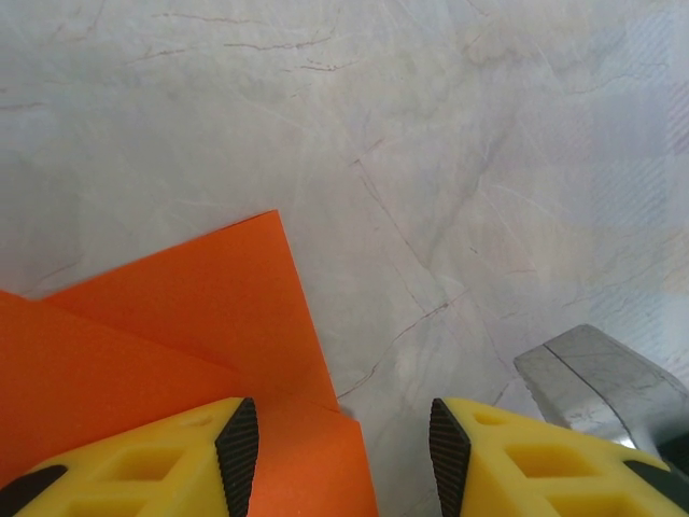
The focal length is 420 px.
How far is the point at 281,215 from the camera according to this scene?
100 millimetres

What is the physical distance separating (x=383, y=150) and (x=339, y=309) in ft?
0.15

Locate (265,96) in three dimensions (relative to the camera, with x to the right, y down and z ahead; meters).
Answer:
(-0.016, -0.037, 0.095)

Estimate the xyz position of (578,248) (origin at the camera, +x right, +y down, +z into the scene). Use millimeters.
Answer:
(117, -6, 205)

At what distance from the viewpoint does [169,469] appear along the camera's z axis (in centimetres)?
6.9

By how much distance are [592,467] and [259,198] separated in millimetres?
78

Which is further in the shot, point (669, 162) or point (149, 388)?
point (669, 162)

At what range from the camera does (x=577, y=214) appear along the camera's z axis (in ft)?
0.66

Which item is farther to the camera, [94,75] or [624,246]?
[624,246]

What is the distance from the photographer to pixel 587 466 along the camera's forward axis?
2.43 inches

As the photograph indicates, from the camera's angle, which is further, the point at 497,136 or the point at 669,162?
the point at 669,162

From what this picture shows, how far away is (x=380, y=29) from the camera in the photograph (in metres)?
0.12

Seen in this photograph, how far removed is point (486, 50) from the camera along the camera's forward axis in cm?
14.7

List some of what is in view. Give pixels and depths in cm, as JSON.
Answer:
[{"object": "paper", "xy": [162, 334], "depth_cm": 8.0}]

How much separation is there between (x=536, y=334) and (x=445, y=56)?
0.12 meters

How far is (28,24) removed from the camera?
0.222 feet

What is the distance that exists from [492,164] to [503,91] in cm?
2.8

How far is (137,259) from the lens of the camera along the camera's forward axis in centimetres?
8.0
